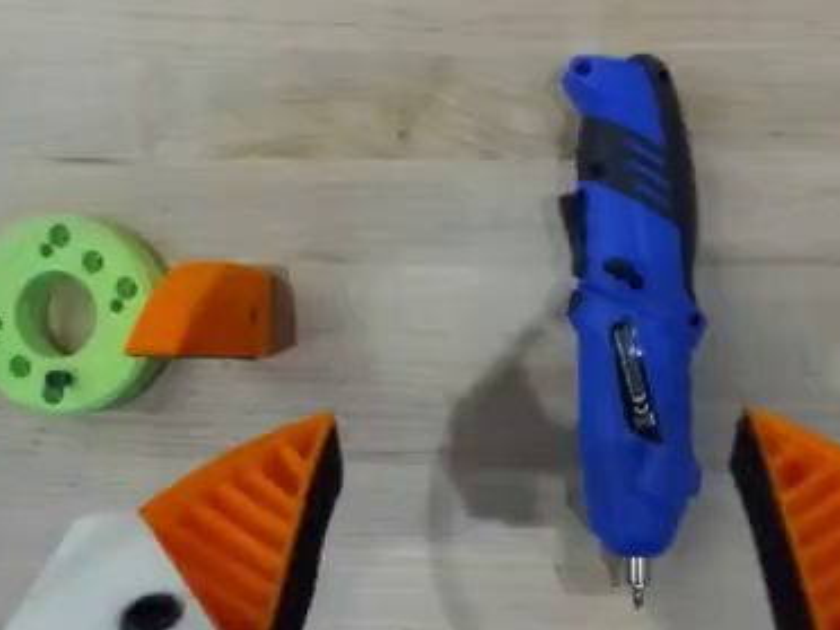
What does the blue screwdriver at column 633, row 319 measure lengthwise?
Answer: about 20.1 centimeters
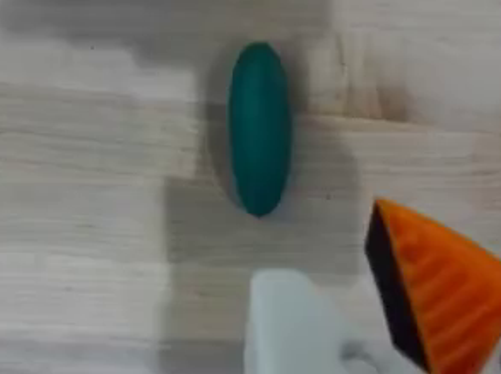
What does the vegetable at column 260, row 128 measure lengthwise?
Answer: about 8.9 centimeters
